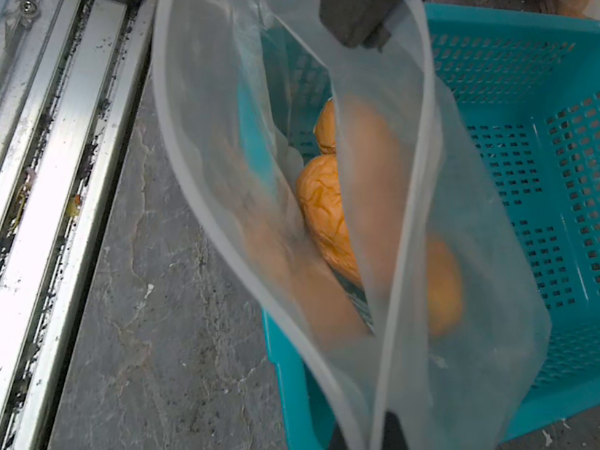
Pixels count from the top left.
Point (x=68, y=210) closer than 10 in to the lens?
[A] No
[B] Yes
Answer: A
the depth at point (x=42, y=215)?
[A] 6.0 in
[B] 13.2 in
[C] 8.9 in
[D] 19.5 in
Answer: B
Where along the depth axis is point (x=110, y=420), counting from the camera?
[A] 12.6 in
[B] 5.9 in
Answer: A
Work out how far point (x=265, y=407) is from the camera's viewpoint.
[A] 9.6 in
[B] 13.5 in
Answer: B
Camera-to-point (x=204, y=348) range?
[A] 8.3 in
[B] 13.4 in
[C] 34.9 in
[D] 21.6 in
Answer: B
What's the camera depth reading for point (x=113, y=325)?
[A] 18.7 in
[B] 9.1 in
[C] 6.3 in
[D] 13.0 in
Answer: D
